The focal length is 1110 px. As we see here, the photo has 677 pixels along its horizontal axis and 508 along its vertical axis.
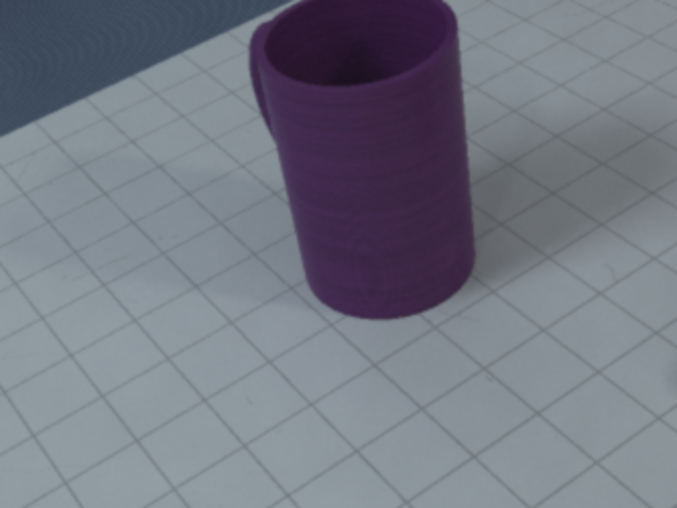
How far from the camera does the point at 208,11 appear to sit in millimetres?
2489

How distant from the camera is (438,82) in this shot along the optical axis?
1.139ft

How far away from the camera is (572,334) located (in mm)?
381

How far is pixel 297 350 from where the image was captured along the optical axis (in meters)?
0.39

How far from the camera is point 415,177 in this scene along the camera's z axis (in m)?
0.36

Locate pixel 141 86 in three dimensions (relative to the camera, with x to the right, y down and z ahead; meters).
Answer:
(-0.095, -0.081, 0.545)

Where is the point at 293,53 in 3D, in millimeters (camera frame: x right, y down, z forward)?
(-15, -68, 387)

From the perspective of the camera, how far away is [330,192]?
1.198 ft

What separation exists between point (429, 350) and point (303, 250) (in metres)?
0.06

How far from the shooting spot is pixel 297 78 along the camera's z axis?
393 mm

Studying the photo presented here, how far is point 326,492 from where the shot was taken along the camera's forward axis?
0.34 meters

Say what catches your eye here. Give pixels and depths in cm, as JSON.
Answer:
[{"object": "mug", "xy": [371, 145], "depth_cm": 34.9}]
